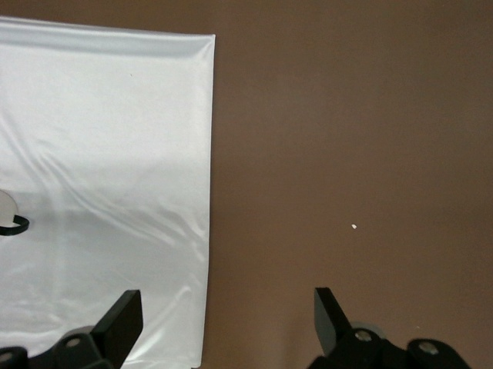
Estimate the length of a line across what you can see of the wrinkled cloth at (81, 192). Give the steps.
Actual size ~ 38.0 cm
Opposite edges: (6, 191), (209, 196)
Apparent size = sqrt((209 - 6)**2 + (196 - 191)**2) = 203 px
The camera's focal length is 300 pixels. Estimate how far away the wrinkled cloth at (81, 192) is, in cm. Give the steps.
Depth = focal length * actual size / apparent size = 300 * 38.0 / 203 = 56.2 cm
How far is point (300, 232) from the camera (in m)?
0.615
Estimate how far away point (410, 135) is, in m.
0.596
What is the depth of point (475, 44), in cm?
57.5
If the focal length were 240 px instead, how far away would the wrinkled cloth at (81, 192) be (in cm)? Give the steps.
Depth = focal length * actual size / apparent size = 240 * 38.0 / 203 = 44.9 cm
